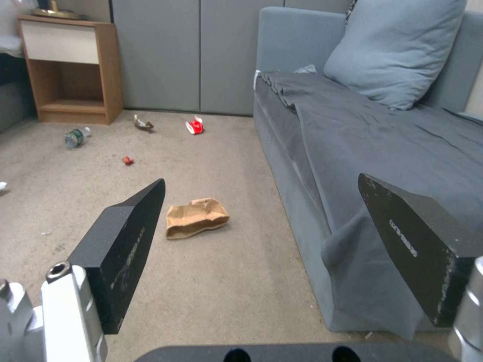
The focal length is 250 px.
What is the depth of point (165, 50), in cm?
156.1
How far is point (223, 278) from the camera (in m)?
0.708
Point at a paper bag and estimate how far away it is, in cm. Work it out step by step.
Pixel: (195, 216)
Opposite edges: (166, 225), (225, 209)
Size in the image = sqrt((225 - 166)^2 + (225 - 209)^2) = 61 px
Physical size: about 20.3 cm
Depth = focal length * physical size / size in the image = 250 * 20.3 / 61 = 83.2 cm
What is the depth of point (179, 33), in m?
1.537
